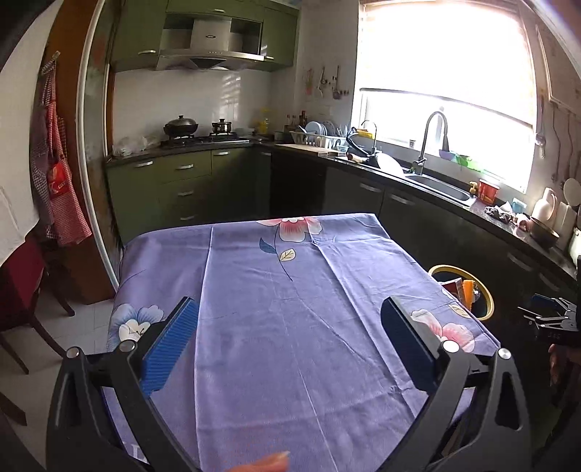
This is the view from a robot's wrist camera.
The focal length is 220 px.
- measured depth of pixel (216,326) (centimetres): 29.3
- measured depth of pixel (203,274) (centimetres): 38.9
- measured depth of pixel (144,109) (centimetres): 148.8
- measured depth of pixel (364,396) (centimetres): 20.9
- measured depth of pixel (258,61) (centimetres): 156.1
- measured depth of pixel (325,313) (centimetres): 33.3
